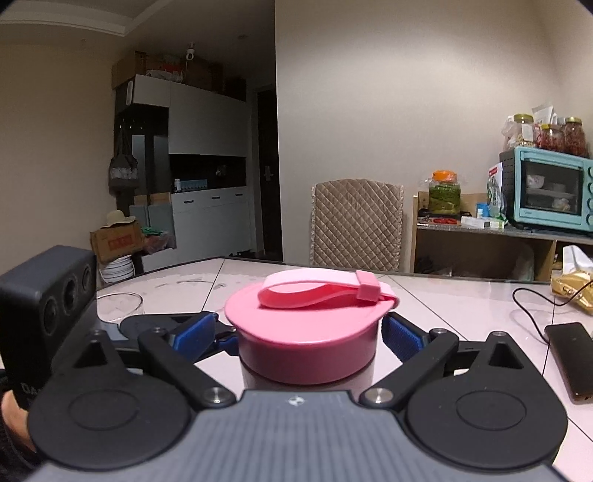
viewer distance to the point at <116, 126> = 1.92 m
sensor-to-point at <421, 205> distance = 1.14 m
farther item, the point at <244, 103> vs the point at <150, 156> = The point at <244, 103>
distant one of the point at <123, 114>, the point at <246, 118> = The point at <246, 118>
the point at <325, 236> z distance from camera = 1.28 m
